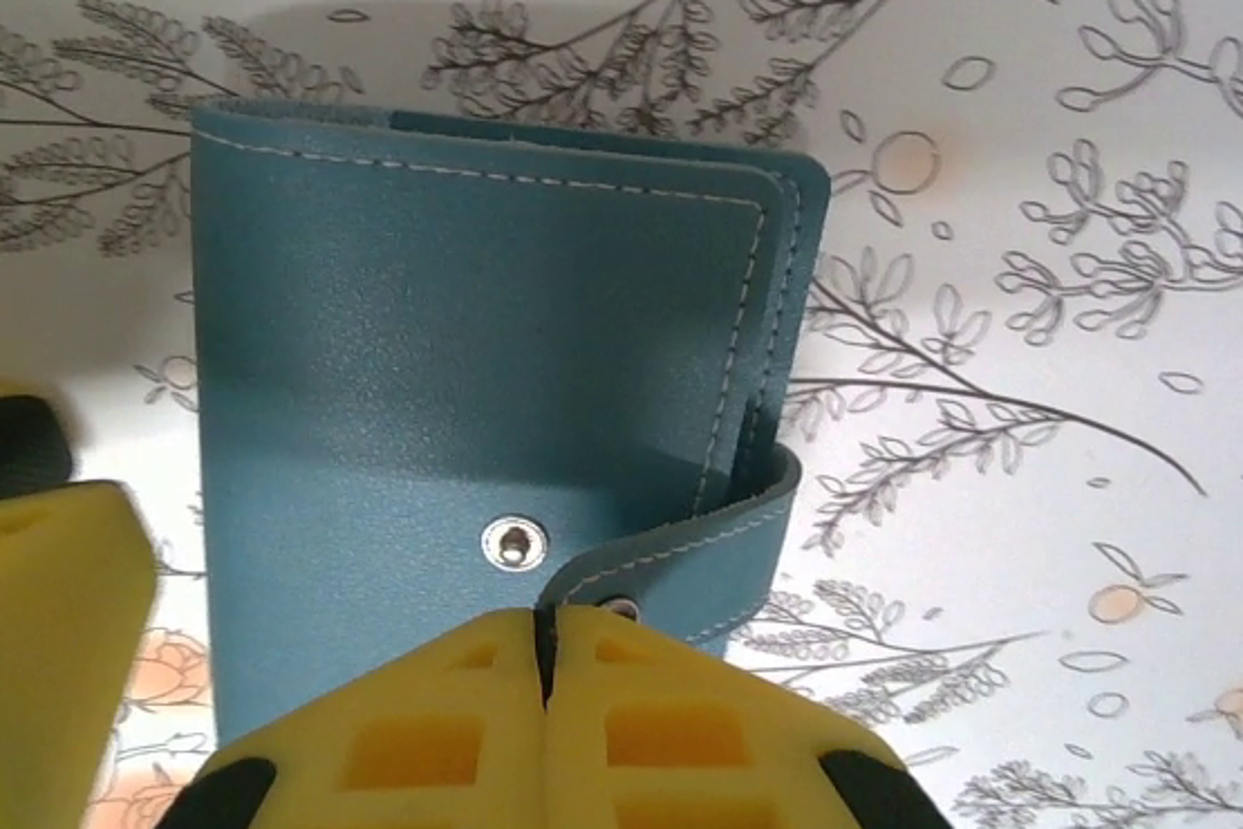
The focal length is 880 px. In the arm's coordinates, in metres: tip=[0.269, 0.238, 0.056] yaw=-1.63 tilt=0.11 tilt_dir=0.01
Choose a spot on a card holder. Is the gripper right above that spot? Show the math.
Card holder: at (498, 343)
Going straight down, the gripper lands at: (542, 527)
Offset right in the picture ≈ -0.006 m
Offset up in the picture ≈ 0.027 m
Picture right, in the arm's axes = (cos(yaw), sin(yaw)) = (cos(-1.63), sin(-1.63)) = (-0.059, -0.998)
Picture up, in the arm's axes = (-sin(yaw), cos(yaw)) = (0.998, -0.059)
Move = offset right × picture right + offset up × picture up = -0.006 × (-0.059, -0.998) + 0.027 × (0.998, -0.059) = (0.027, 0.004) m
Target = tip + move = (0.269, 0.238) + (0.027, 0.004) = (0.296, 0.242) m
Distance to move = √(0.027² + 0.004²) = 0.027 m
Lined up (within 0.02 m)? 0.027 ≥ 0.02, so no
